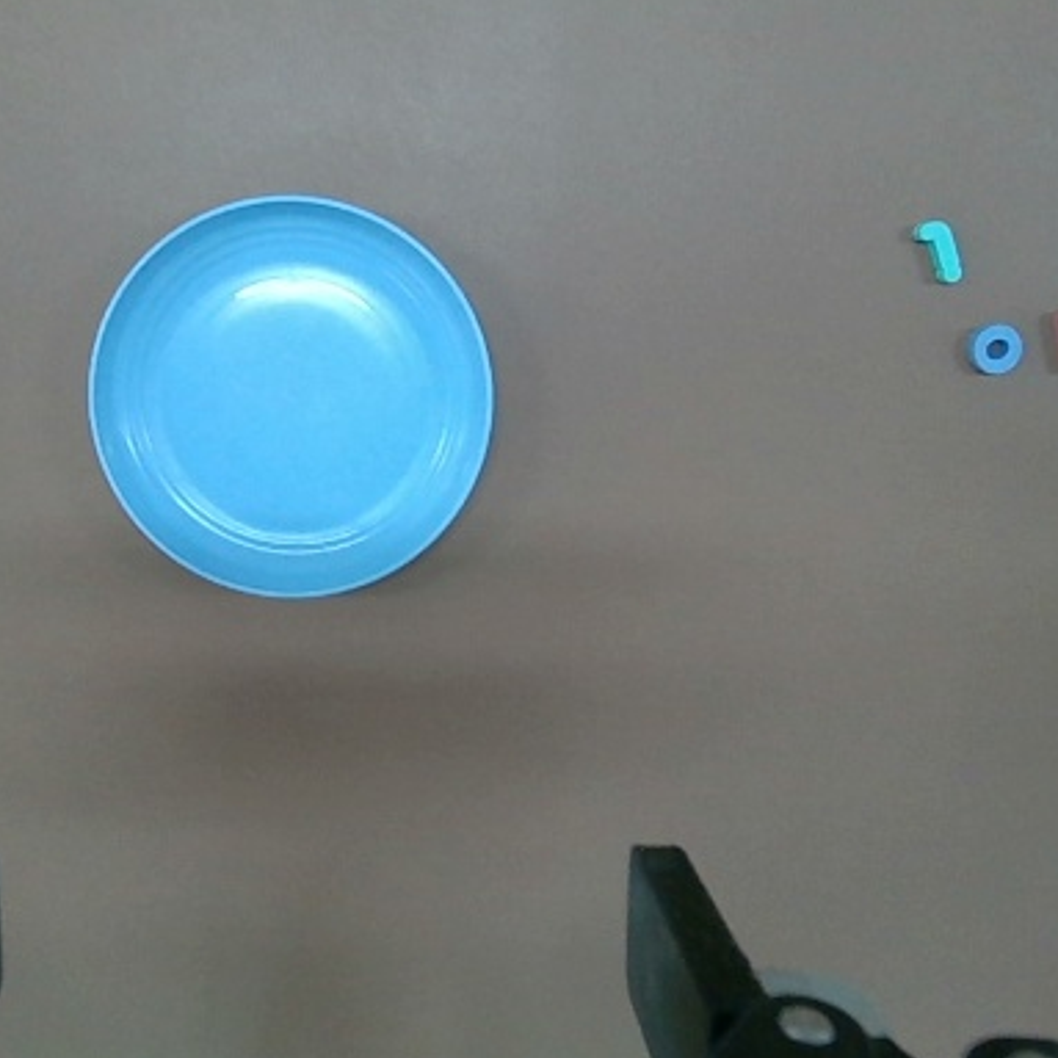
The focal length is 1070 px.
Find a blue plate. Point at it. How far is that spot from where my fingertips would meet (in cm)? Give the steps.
Where the fingertips would meet: pixel (317, 869), depth ≈ 16.4 cm
Blue plate: pixel (294, 371), depth ≈ 54.0 cm
Forward = object depth − fingertip depth = 54.0 − 16.4 = 37.6 cm
Right of the fingertips ≈ -3.5 cm
Down from the fingertips ≈ -10.9 cm
Total distance = √(forward² + right² + down²) = √(37.6² + (-3.5)² + (-10.9)²) = 39.3 cm
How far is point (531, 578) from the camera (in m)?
0.56
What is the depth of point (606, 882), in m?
0.59
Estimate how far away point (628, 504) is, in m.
0.56
